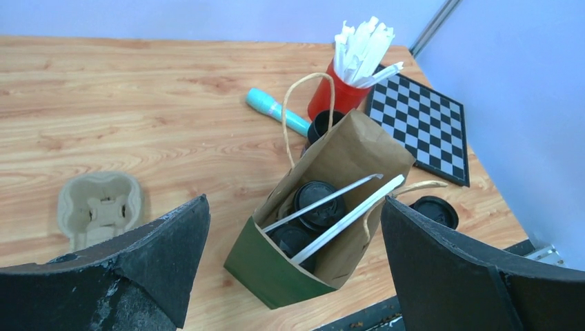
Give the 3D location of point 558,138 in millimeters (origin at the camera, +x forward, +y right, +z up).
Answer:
(722, 638, 74)

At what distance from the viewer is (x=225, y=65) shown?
2.420 feet

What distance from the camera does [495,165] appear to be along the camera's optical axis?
0.871 m

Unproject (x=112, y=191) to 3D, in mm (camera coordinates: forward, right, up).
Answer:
(467, -294, -36)

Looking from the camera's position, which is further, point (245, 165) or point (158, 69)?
point (158, 69)

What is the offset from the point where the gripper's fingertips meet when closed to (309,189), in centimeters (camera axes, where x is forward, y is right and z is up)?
(34.4, 2.0, -1.8)

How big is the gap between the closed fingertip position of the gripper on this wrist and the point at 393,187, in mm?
267

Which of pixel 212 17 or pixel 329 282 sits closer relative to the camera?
pixel 329 282

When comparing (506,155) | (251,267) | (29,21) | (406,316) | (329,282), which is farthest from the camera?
(506,155)

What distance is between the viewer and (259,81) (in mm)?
746

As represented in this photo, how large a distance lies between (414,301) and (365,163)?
352 mm

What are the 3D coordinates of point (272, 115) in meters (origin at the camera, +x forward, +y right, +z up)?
(0.679, -0.058, 0.120)

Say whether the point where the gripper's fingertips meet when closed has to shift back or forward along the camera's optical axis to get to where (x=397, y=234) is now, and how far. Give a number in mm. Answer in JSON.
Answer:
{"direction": "back", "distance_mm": 24}

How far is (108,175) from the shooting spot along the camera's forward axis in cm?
45.3

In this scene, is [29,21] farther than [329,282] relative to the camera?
Yes

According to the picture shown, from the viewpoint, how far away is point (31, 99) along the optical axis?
0.550 metres

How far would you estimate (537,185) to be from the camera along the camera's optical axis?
0.779 metres

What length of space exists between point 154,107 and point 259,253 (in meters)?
0.447

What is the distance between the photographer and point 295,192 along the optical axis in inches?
20.27

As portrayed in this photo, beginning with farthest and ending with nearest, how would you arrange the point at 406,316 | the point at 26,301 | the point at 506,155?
the point at 506,155 → the point at 406,316 → the point at 26,301

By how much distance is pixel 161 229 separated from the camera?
3.81 inches

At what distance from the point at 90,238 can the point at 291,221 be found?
28.5 cm

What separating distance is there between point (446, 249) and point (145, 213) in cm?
53.1

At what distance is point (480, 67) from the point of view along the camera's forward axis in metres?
0.867

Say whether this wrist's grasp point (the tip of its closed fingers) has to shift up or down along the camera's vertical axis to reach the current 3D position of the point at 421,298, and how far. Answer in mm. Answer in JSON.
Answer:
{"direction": "down", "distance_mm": 27}

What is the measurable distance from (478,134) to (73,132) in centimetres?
103.1

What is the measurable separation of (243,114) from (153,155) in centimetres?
21.4
